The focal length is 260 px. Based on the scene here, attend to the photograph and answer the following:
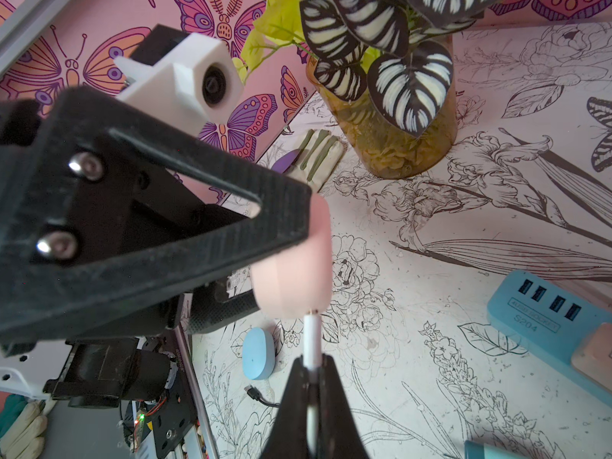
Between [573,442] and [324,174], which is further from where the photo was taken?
[324,174]

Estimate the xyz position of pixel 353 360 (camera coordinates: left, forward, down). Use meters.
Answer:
(-0.054, 0.293, 0.138)

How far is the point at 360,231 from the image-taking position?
0.37 metres

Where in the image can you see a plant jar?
(399, 138)

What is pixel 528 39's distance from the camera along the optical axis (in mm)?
365

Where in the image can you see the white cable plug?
[311,342]

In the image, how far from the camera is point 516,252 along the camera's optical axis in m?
0.26

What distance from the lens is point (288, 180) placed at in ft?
0.24

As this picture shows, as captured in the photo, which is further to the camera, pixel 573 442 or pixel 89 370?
pixel 89 370

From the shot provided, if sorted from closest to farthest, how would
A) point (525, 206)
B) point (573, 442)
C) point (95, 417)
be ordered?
point (573, 442) → point (525, 206) → point (95, 417)

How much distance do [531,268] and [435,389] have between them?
142mm

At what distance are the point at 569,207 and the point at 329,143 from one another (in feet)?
1.11

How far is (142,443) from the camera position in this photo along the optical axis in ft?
1.29

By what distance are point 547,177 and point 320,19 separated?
28.3cm

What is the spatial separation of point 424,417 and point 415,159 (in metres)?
0.27

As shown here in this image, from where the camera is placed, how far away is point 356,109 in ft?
0.98

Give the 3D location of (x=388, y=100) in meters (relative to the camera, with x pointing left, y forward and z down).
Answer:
(-0.064, 0.196, -0.093)

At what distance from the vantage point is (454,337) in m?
0.25

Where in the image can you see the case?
(292, 278)

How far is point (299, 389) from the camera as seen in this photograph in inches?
3.04
